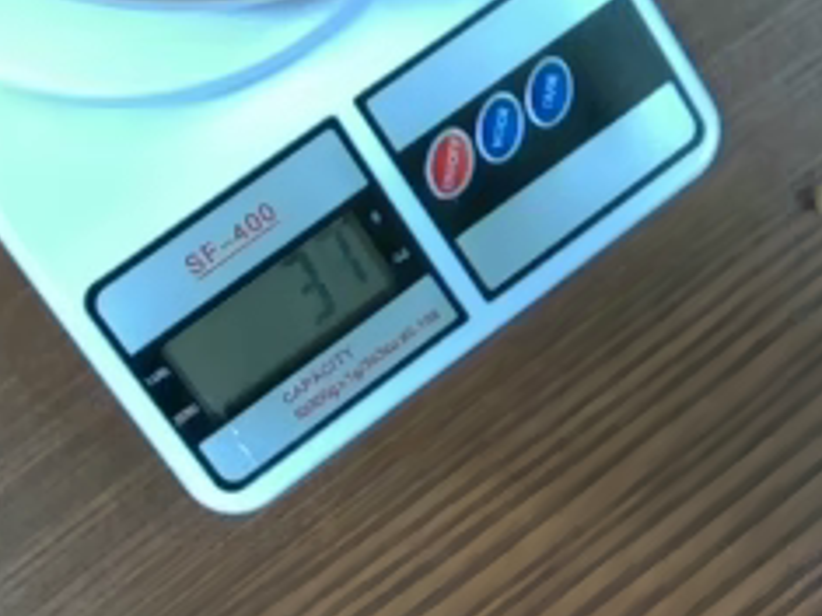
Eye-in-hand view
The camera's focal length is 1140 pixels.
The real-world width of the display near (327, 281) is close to 19 mm.
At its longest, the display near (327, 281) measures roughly 51 mm.
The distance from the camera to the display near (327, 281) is 251 mm.
